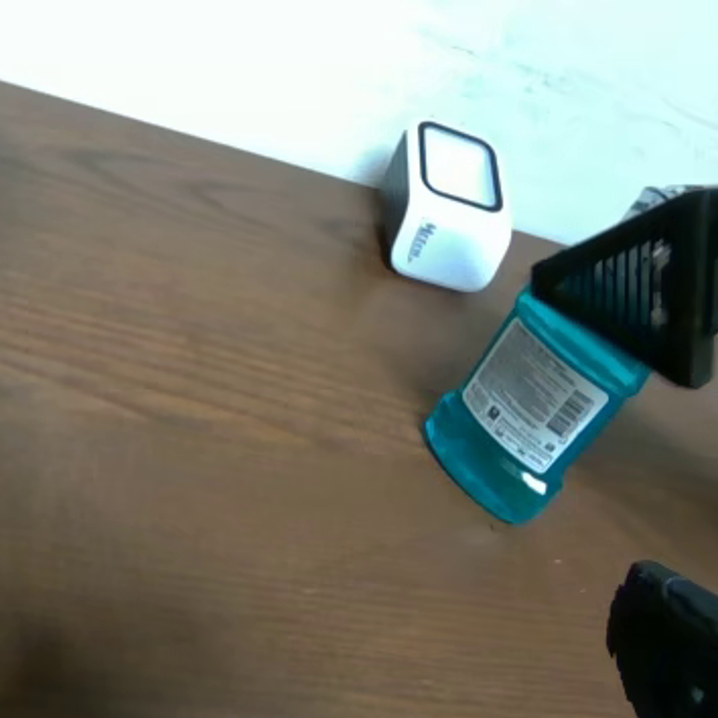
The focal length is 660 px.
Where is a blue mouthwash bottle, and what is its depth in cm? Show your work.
Pixel: (512, 426)
Opposite edges: (474, 368), (581, 449)
Span in pixels = √((581 - 474)² + (449 - 368)²) = 134 px
Actual span ≈ 6.4 cm
Depth = focal length × actual span / span in pixels = 660 × 6.4 / 134 = 31.5 cm
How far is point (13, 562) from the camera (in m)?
0.247
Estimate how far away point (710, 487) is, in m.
0.448
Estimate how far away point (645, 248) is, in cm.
23.5
